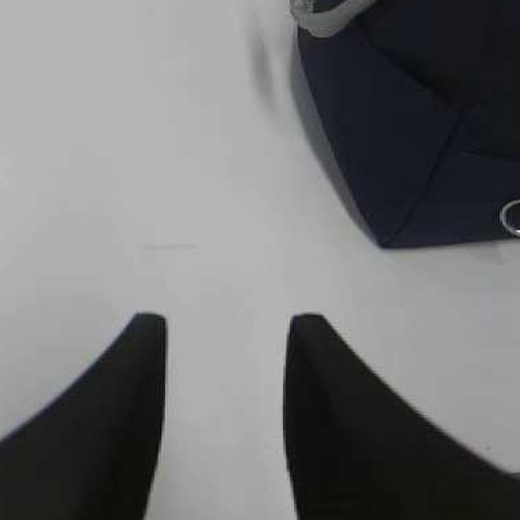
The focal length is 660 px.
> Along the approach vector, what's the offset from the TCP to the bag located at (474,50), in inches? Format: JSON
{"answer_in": 8.5}
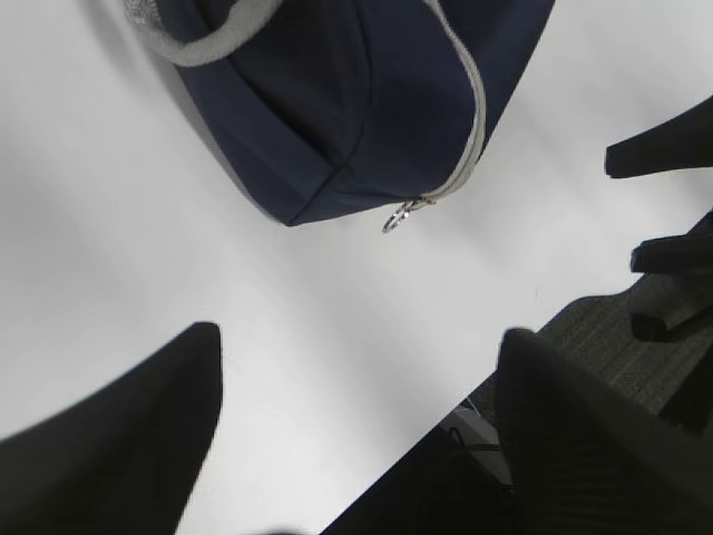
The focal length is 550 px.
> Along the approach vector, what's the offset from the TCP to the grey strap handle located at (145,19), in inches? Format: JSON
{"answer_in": 6.8}
